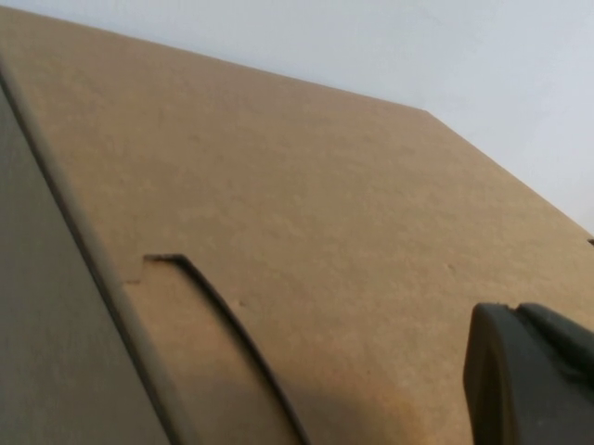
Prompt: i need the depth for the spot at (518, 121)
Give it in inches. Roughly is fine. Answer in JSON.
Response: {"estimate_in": 22}

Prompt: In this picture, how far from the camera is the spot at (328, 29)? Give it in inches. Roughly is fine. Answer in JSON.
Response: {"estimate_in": 16}

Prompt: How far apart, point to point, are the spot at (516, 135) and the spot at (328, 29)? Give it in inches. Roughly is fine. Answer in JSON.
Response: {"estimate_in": 10}

